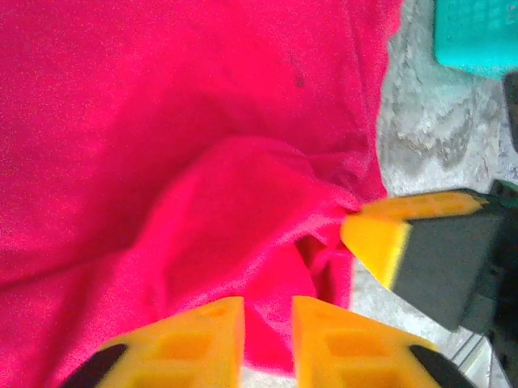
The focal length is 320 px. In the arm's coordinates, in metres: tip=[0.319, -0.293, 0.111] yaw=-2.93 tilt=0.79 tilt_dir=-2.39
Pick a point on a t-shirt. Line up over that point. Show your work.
T-shirt: at (162, 121)
Where the gripper would land: (186, 271)
Gap right in the picture ≈ 0.004 m
Gap up in the picture ≈ 0.067 m
Picture right, in the arm's axes = (cos(yaw), sin(yaw)) = (cos(-2.93), sin(-2.93)) = (-0.978, -0.210)
Picture up, in the arm's axes = (-sin(yaw), cos(yaw)) = (0.210, -0.978)
Move = gap right * picture right + gap up * picture up = 0.004 * (-0.978, -0.210) + 0.067 * (0.210, -0.978) = (0.010, -0.066) m
Goal = tip + move = (0.319, -0.293) + (0.010, -0.066) = (0.329, -0.359) m
Distance to move = sqrt(0.010^2 + (-0.066)^2) = 0.067 m
Lined up to begin with (within 0.02 m)? 0.067 >= 0.02, so no
